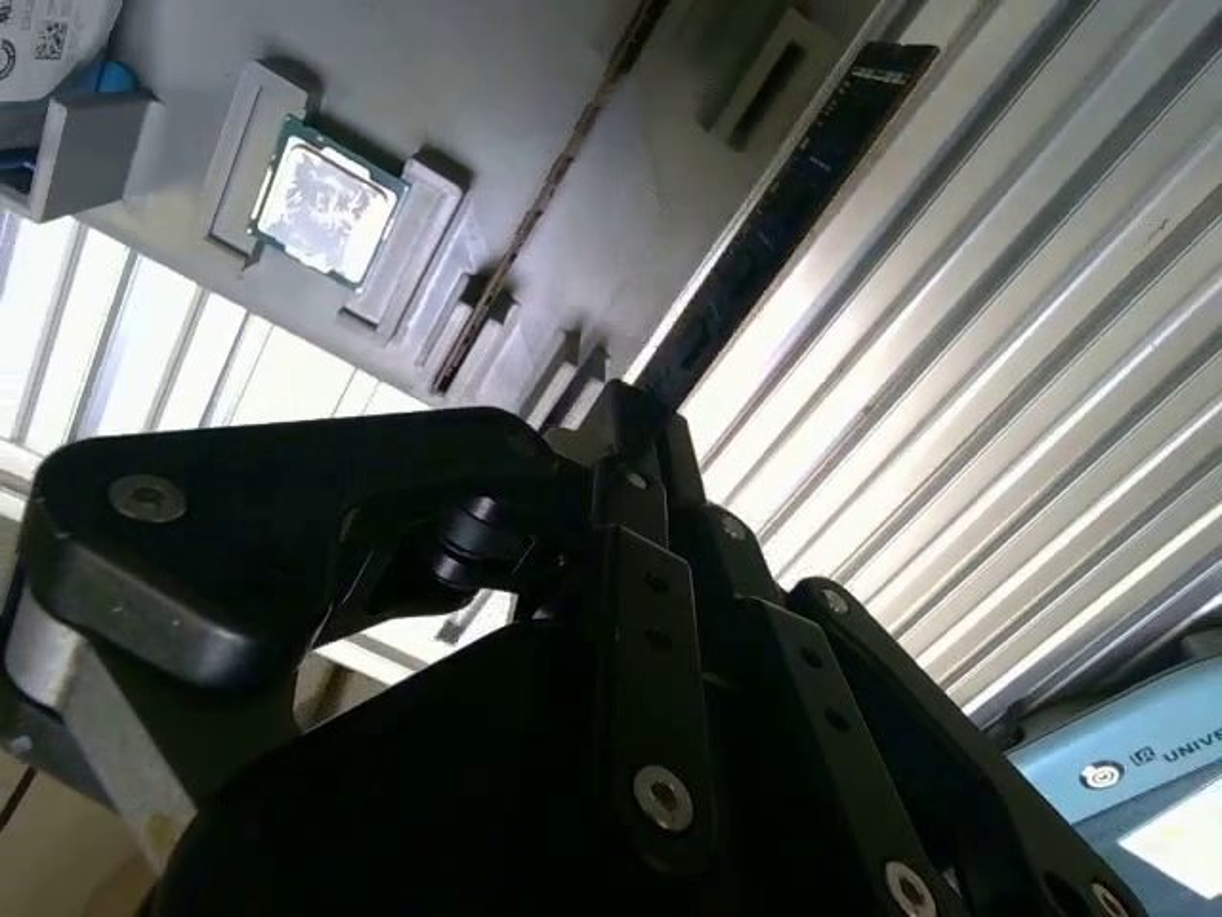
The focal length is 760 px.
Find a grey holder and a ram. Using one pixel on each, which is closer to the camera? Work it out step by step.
Grey holder: pixel (499, 98), depth ≈ 21.2 cm
Ram: pixel (802, 191), depth ≈ 13.9 cm
Comparison: 13.9 < 21.2
Answer: ram
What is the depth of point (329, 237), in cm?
22.0
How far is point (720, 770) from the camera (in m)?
0.073
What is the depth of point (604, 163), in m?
0.220
